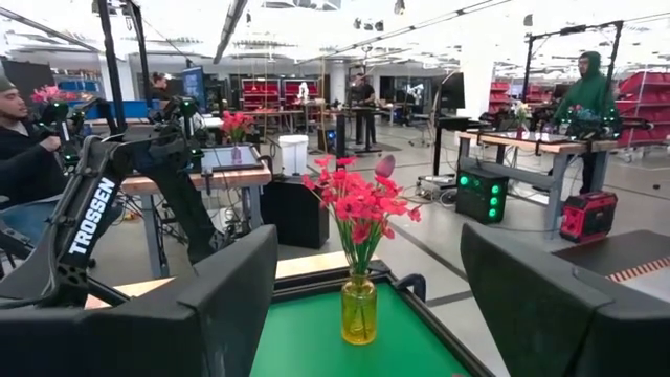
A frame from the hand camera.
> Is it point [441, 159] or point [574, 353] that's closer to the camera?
Point [574, 353], by the look of it.
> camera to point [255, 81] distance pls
Its depth is about 511 cm.
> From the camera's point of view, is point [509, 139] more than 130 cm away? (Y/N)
Y.
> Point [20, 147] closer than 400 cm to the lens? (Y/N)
Y.
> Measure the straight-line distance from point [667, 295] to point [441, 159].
About 309 cm, straight-line.
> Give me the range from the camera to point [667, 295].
About 213 cm.
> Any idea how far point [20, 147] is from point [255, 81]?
Looks like 367 cm.
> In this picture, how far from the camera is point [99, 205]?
That's 41 cm.
